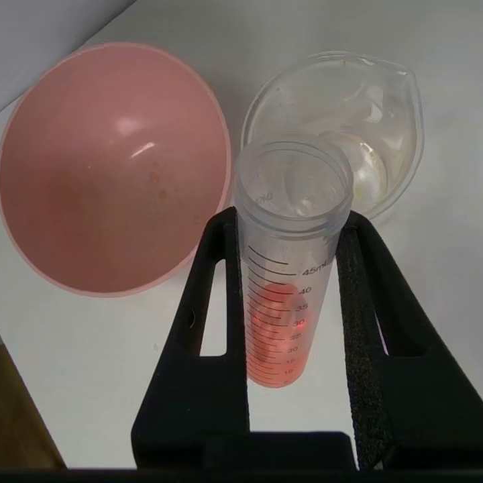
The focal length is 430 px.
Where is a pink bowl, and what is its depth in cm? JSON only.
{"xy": [115, 156], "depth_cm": 31.8}
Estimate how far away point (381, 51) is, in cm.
29.7
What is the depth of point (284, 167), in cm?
11.2
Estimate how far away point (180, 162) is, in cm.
31.4
